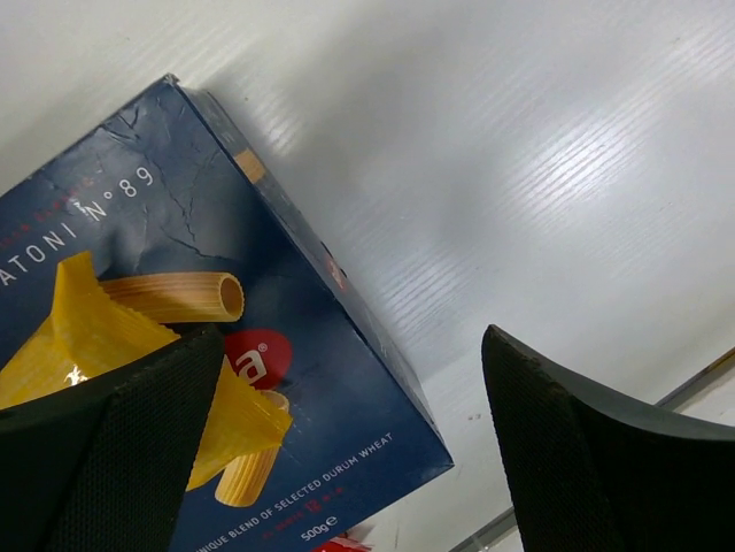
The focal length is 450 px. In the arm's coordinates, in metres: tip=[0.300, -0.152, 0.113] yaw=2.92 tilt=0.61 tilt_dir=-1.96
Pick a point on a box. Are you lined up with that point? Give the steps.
Box: pixel (152, 192)
Going straight down, the gripper lands at: (344, 303)
Offset right in the image ≈ -0.066 m
Offset up in the image ≈ 0.043 m
Image right, in the arm's axes = (cos(yaw), sin(yaw)) = (cos(2.92), sin(2.92)) = (-0.976, 0.220)
Image up, in the arm's axes = (-sin(yaw), cos(yaw)) = (-0.220, -0.976)
Move = offset right × image right + offset up × image up = -0.066 × (-0.976, 0.220) + 0.043 × (-0.220, -0.976) = (0.055, -0.056) m
New position = tip + move = (0.300, -0.152) + (0.055, -0.056) = (0.355, -0.208) m
Length of the move = √(0.055² + (-0.056)²) = 0.078 m
Lined up (within 0.02 m)? 0.078 ≥ 0.02, so no
